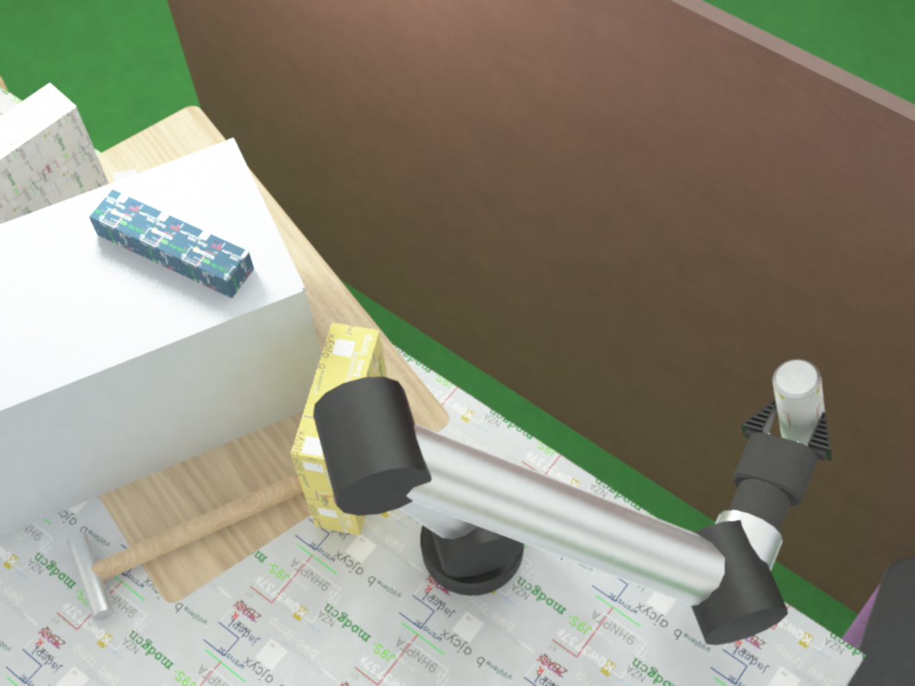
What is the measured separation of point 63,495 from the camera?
63.52 inches

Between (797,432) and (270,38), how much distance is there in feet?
3.627

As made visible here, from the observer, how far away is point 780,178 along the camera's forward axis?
1560 millimetres

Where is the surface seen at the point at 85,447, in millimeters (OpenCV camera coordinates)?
(-445, 124, 1546)

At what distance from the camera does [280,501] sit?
1.625m

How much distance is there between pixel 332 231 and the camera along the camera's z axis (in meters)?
2.527

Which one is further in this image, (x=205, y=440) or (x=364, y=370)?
(x=205, y=440)

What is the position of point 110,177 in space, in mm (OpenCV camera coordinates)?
(-513, -244, 1913)

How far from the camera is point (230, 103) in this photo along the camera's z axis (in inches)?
94.38

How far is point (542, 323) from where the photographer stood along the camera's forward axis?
2.240m

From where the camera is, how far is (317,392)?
58.06 inches

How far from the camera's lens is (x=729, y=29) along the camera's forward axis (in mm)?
1432

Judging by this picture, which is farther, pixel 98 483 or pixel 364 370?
pixel 98 483

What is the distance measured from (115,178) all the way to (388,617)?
2.517 feet

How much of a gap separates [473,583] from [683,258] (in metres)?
0.575

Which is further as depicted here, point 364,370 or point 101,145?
point 101,145

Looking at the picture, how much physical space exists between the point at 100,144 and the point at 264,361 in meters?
1.510
